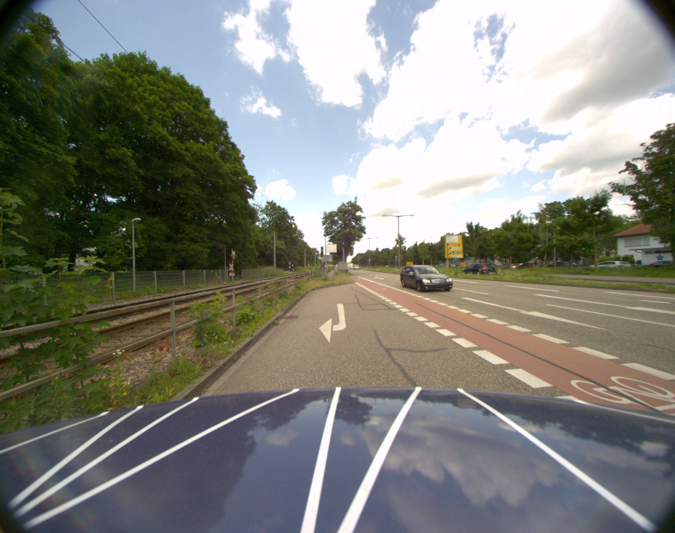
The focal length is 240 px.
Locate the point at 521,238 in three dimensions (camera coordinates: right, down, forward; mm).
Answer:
(24852, -4108, 32199)

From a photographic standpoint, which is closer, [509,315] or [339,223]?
[509,315]

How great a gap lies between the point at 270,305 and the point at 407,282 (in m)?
8.85

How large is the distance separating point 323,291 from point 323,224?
24.8 m

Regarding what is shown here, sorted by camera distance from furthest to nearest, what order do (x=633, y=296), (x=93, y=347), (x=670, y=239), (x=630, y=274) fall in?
(x=670, y=239)
(x=630, y=274)
(x=633, y=296)
(x=93, y=347)

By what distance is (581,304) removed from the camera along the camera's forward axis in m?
8.36

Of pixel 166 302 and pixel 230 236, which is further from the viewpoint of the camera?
pixel 230 236

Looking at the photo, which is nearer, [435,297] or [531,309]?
[531,309]

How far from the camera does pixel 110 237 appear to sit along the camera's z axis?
48.9ft

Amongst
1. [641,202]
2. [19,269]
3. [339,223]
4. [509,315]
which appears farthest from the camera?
[339,223]

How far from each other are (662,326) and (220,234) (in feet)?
91.3

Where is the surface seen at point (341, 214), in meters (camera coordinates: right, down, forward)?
(0.51, -9.25, 40.35)

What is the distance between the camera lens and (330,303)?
10985mm

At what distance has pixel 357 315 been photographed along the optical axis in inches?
314

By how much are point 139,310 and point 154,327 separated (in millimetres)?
4273

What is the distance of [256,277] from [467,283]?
24248mm

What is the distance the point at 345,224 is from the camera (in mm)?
39256

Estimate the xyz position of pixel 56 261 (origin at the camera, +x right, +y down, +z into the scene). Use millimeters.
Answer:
(-19482, -549, 16333)

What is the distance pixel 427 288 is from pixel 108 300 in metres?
15.4

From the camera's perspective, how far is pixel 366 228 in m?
41.8

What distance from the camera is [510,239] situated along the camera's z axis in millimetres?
32709

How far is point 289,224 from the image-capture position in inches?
2761

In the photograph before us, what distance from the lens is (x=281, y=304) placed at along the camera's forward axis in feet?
27.5
